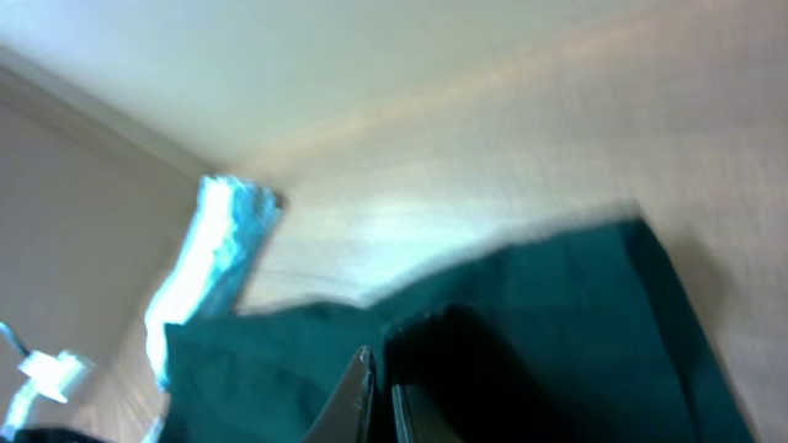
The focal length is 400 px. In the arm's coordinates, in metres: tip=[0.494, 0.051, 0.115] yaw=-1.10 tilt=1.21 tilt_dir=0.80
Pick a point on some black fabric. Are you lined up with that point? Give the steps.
Black fabric: pixel (575, 294)
Where the gripper would land if lowered straight down: (590, 440)
Gap right in the image ≈ 0.016 m, ignoring height (the point only appears left of the landing spot because of the viewpoint)
Gap up in the image ≈ 0.058 m
Image right, in the arm's axes = (cos(yaw), sin(yaw)) = (cos(-1.10), sin(-1.10)) = (0.454, -0.891)
Image up, in the arm's axes = (-sin(yaw), cos(yaw)) = (0.891, 0.454)
Move = gap right × image right + gap up × image up = 0.016 × (0.454, -0.891) + 0.058 × (0.891, 0.454) = (0.059, 0.012) m
Target = tip + move = (0.494, 0.051) + (0.059, 0.012) = (0.553, 0.063) m
Distance to move = √(0.059² + 0.012²) = 0.060 m
Lined up (within 0.02 m)? 0.060 ≥ 0.02, so no
